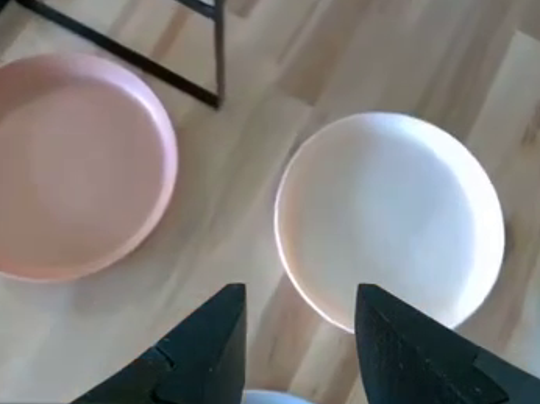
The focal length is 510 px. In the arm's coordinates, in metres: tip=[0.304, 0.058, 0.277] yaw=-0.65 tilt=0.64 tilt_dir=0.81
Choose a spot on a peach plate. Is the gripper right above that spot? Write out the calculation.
Peach plate: pixel (387, 239)
Where the gripper would land: (246, 351)
Offset right in the picture ≈ 0.116 m
Offset up in the picture ≈ 0.090 m
Picture right, in the arm's axes = (cos(yaw), sin(yaw)) = (cos(-0.65), sin(-0.65)) = (0.796, -0.605)
Picture up, in the arm's axes = (-sin(yaw), cos(yaw)) = (0.605, 0.796)
Move = offset right · picture right + offset up · picture up = 0.116 · (0.796, -0.605) + 0.090 · (0.605, 0.796) = (0.147, 0.001) m
New position = tip + move = (0.304, 0.058) + (0.147, 0.001) = (0.451, 0.059) m
Length of the move = √(0.147² + 0.001²) = 0.147 m
Lined up (within 0.02 m)? 0.147 ≥ 0.02, so no
